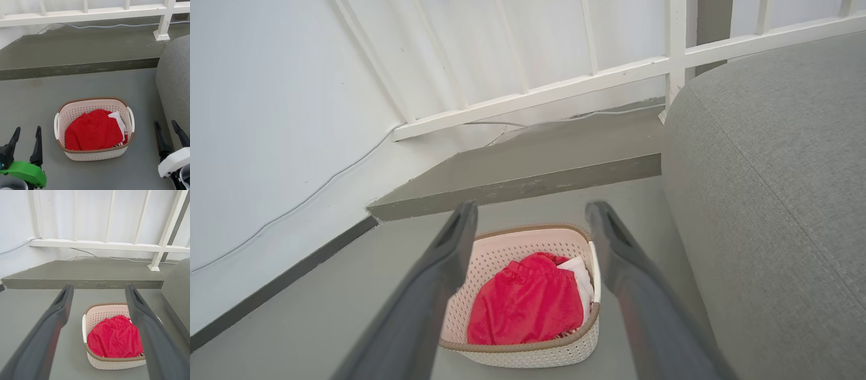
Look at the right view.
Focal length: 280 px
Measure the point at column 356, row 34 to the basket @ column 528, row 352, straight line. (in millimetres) ~866 millimetres
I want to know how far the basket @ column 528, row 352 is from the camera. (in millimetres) It's about 403 millimetres away.
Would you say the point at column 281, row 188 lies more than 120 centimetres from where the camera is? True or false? False
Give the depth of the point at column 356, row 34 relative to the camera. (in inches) Roughly 29 inches from the viewpoint.
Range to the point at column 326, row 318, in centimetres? About 72 centimetres from the camera.
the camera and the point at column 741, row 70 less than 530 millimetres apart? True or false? True
